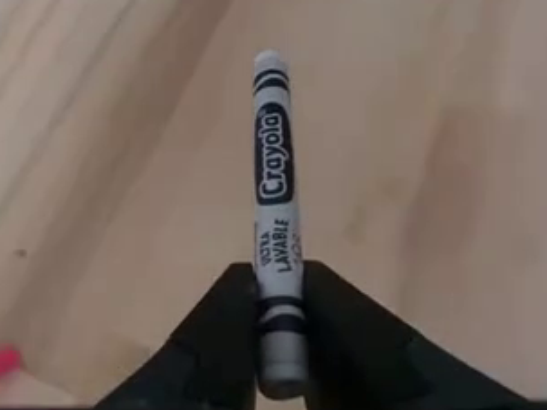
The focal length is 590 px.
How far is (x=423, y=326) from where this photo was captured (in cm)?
21.4

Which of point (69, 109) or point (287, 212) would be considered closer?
point (287, 212)

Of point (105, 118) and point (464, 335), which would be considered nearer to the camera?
point (464, 335)

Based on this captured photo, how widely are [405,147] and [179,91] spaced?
10.3 cm

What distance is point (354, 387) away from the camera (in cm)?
7.0

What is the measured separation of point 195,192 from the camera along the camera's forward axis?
24.2 cm

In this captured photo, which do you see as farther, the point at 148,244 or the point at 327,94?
the point at 327,94

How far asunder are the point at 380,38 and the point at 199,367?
23.0cm

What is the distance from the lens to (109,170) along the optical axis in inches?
9.79

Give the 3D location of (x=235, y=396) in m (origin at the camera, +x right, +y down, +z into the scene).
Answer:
(-0.004, 0.020, 0.061)

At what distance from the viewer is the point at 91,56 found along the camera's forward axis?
0.907ft

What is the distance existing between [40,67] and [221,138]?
102 mm

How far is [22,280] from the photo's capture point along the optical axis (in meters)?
0.230

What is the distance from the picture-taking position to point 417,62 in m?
0.262

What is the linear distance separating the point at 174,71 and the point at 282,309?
19.9 centimetres

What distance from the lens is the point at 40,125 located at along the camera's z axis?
0.261 metres

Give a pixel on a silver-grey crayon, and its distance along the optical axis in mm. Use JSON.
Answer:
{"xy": [273, 185], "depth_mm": 109}

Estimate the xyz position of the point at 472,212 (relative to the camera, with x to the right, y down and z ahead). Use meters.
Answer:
(0.076, 0.003, 0.231)
